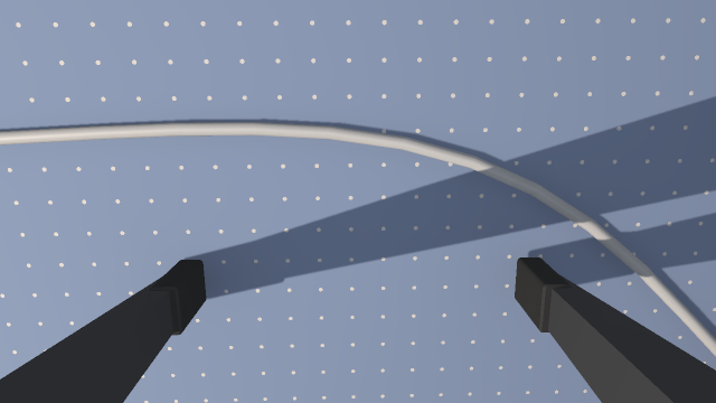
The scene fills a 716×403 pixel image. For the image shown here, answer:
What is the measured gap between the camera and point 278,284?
0.127 meters

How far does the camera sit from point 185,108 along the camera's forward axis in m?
0.115

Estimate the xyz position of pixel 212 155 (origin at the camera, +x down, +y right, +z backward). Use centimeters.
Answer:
(-1.2, -3.7, -11.8)

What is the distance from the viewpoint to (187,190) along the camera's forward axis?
12.0cm

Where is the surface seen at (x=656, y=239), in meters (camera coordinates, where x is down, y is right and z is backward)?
(0.010, 0.081, -0.127)

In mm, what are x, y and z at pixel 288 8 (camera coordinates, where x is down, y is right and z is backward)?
(-46, -16, -110)

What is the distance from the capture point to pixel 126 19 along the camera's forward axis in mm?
110

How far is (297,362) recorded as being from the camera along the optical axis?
0.438ft

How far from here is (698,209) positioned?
0.125m

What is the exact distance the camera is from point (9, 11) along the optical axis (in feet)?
0.356

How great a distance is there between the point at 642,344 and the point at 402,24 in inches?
3.28

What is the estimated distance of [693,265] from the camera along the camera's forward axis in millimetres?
129

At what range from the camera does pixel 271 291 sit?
12.8 cm
